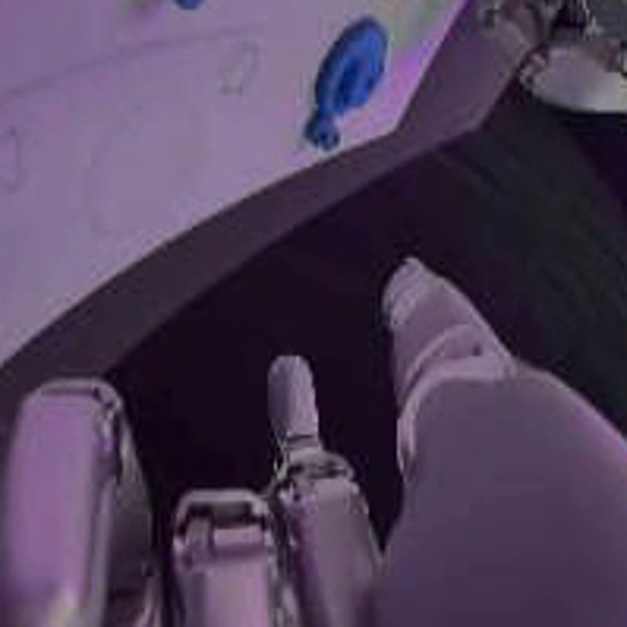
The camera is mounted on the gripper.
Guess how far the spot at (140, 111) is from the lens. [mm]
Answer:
184 millimetres
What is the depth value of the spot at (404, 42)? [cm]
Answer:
33 centimetres
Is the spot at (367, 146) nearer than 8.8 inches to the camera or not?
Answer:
no
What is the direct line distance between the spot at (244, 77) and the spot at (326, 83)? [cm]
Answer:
7 centimetres
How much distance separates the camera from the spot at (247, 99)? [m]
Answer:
0.24 metres
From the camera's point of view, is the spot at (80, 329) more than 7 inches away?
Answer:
yes
